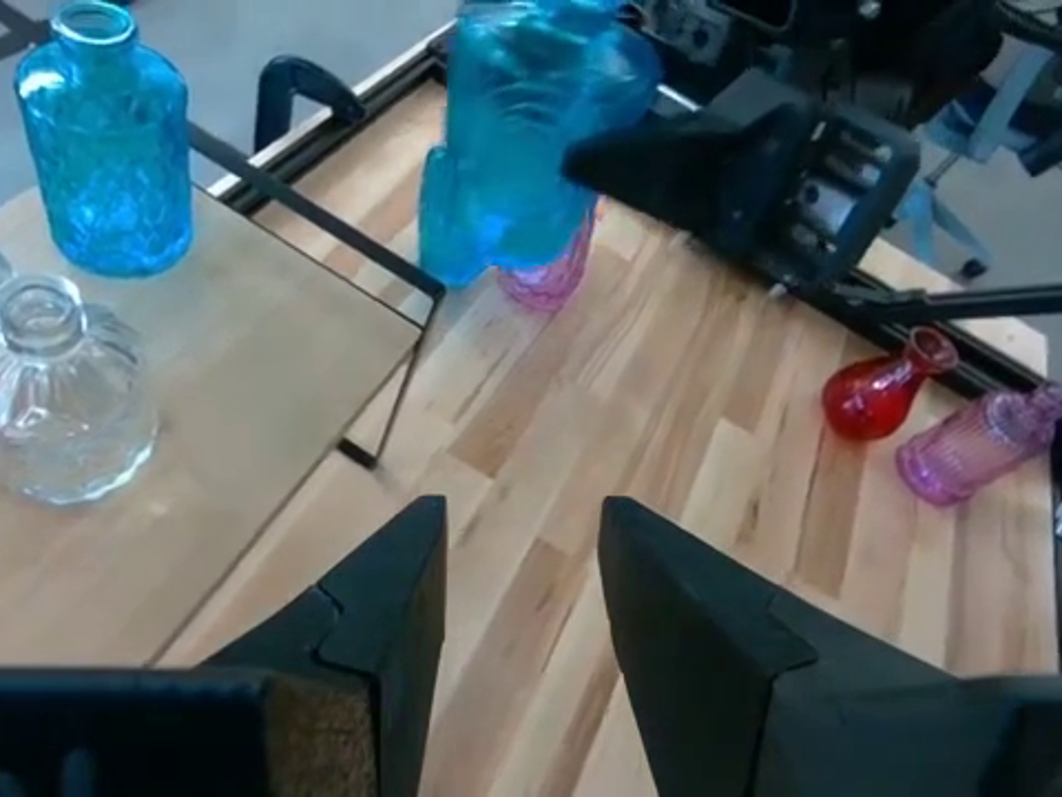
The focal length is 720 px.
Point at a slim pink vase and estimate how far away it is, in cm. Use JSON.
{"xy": [998, 432], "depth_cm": 55.6}
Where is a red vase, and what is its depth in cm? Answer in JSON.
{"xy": [870, 390], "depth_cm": 60.0}
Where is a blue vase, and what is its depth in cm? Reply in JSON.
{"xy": [102, 91], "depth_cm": 27.7}
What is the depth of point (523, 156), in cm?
23.6
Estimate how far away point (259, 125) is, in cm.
67.5
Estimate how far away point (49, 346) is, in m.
0.23
